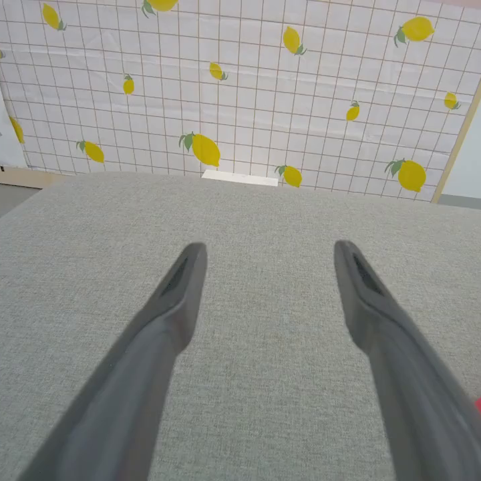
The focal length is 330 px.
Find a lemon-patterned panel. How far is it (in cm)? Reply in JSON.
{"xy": [230, 87], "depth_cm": 81.8}
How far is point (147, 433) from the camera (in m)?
0.06
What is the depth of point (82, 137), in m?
0.93
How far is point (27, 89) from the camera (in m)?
0.86
